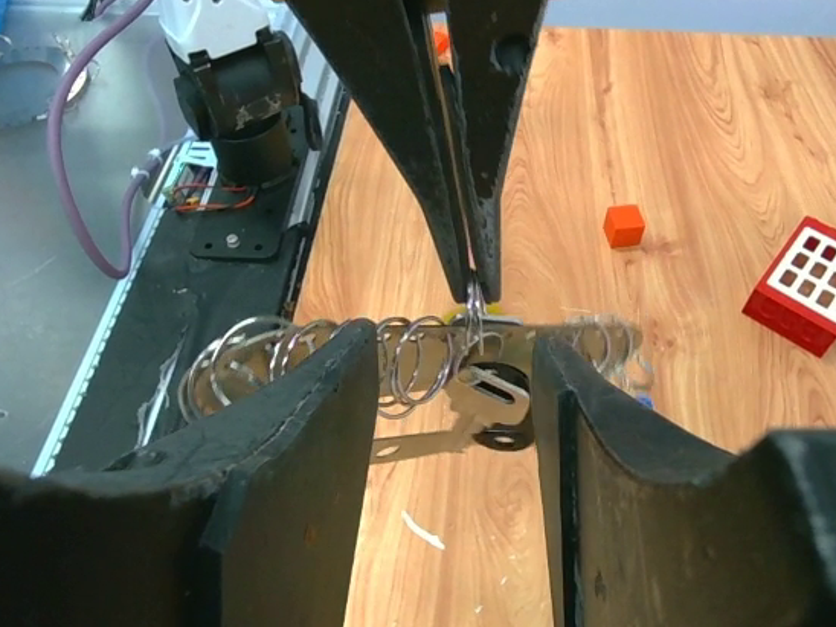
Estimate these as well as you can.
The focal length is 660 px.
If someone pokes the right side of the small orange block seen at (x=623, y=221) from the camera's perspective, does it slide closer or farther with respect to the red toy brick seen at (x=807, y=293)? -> farther
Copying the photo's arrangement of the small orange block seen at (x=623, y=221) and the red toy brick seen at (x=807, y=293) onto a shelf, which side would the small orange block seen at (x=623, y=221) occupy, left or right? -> left
